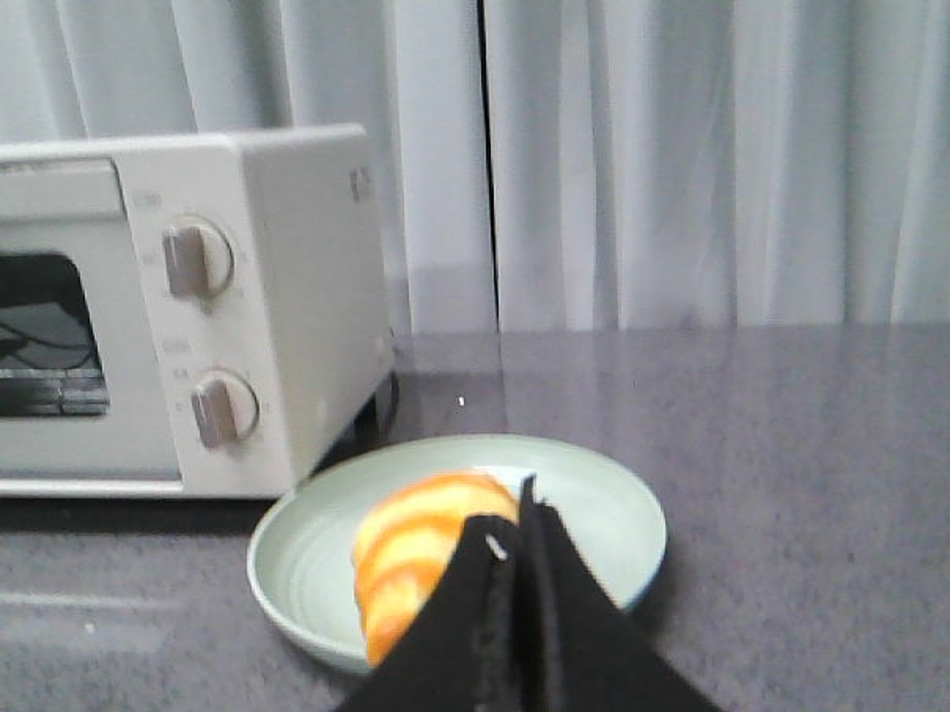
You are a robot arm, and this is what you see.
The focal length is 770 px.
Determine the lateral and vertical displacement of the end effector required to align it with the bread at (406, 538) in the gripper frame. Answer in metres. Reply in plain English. To center the bread at (406, 538) on the tool axis, the gripper moves 0.040m left and 0.100m down.
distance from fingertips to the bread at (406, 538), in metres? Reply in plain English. The gap between the jaw tips and the bread at (406, 538) is about 0.193m.
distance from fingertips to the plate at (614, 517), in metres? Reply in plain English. The gap between the jaw tips and the plate at (614, 517) is about 0.291m.
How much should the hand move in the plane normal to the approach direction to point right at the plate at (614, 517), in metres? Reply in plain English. To center the plate at (614, 517) on the tool axis, the gripper moves 0.054m right and 0.145m down.
